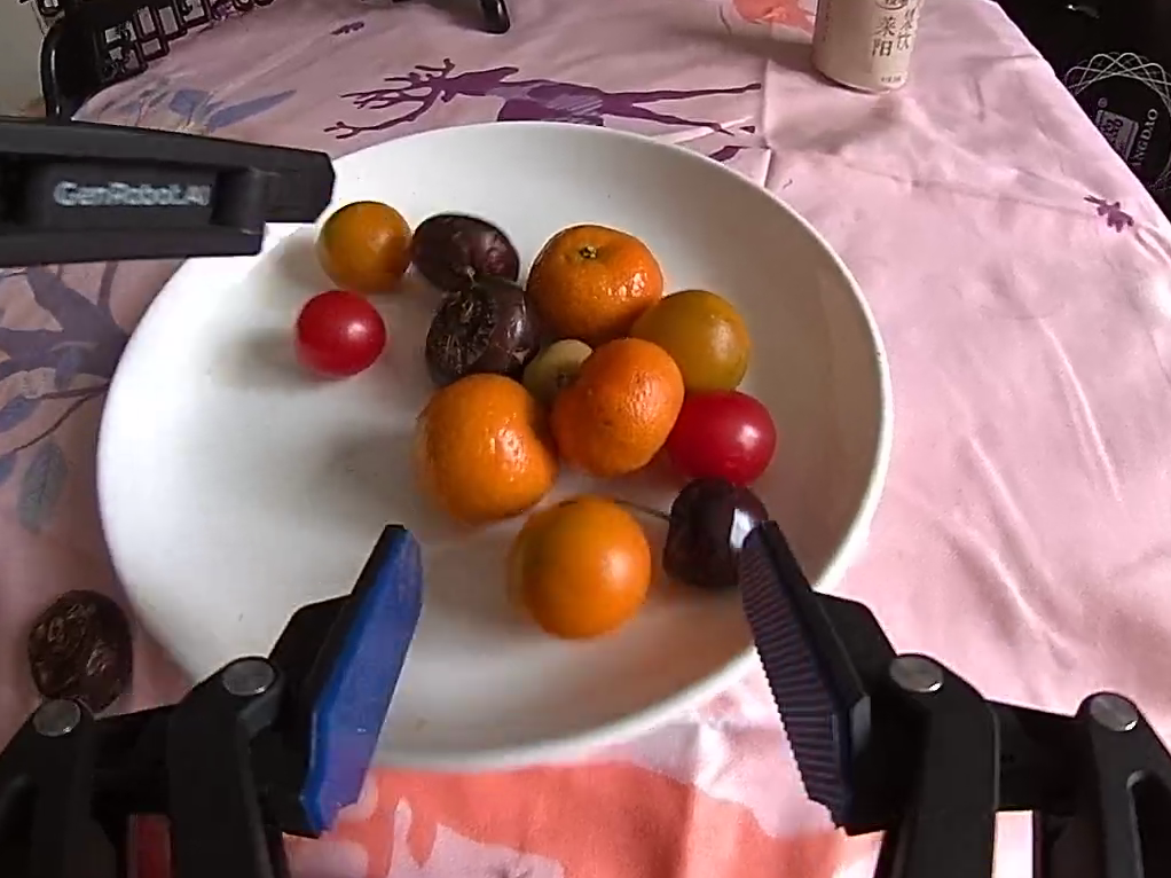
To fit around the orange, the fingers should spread 1.4 inches.
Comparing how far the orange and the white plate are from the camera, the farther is the white plate.
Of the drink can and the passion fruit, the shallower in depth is the passion fruit.
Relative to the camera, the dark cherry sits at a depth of 6.7 inches.
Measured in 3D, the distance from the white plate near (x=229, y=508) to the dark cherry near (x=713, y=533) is 6.0 inches.
